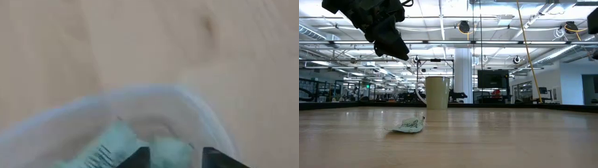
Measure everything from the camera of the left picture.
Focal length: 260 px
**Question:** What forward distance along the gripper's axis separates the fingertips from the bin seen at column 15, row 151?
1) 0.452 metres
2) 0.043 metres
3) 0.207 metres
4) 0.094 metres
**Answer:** 2

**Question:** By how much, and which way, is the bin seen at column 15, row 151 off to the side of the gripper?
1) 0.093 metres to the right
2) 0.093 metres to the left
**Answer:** 2

